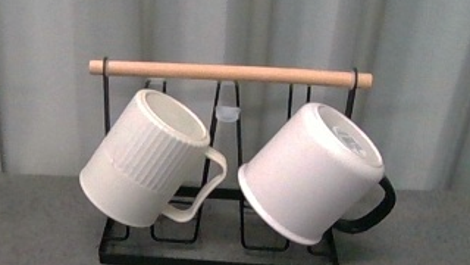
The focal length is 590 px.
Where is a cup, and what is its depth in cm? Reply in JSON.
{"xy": [154, 147], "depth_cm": 47.5}
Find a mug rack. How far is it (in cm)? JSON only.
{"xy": [235, 243], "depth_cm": 58.3}
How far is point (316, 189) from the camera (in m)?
0.462
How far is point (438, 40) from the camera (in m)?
0.608
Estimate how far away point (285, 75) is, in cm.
51.3
